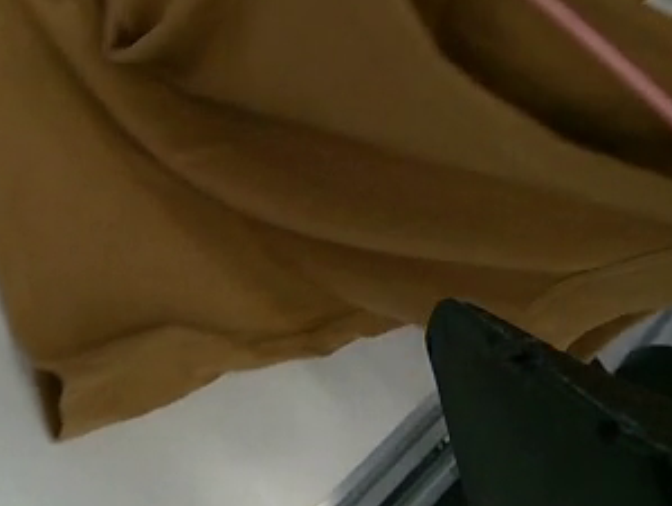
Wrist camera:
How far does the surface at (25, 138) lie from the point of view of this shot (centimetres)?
Approximately 47.1 centimetres

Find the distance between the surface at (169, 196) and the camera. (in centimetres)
Approximately 50.3 centimetres

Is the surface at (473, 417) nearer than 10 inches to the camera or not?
Yep

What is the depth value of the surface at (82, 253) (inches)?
Approximately 18.3 inches

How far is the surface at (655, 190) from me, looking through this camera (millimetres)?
Approximately 303 millimetres

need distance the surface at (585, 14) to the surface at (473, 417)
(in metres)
Approximately 0.189 metres

